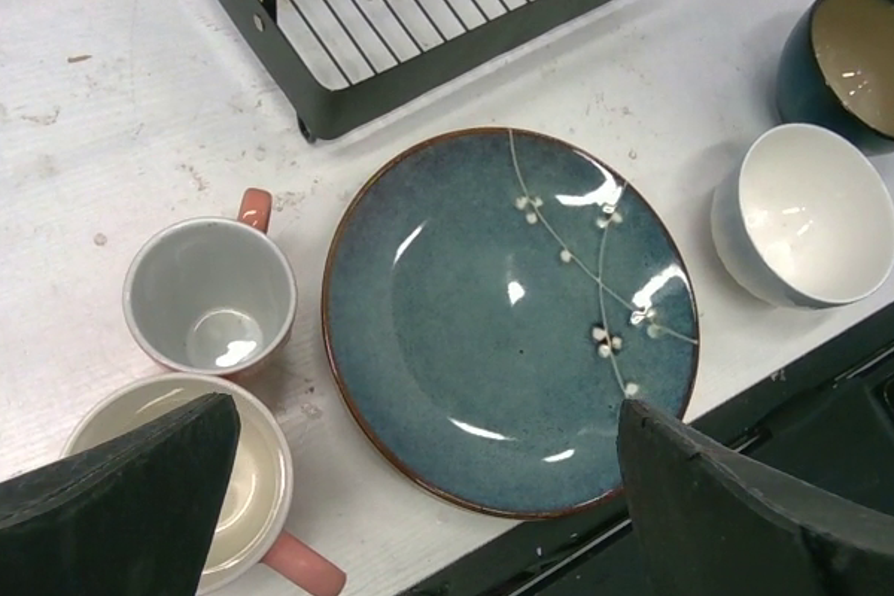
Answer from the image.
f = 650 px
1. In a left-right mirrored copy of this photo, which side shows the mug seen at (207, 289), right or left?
right
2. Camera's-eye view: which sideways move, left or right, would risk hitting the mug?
left
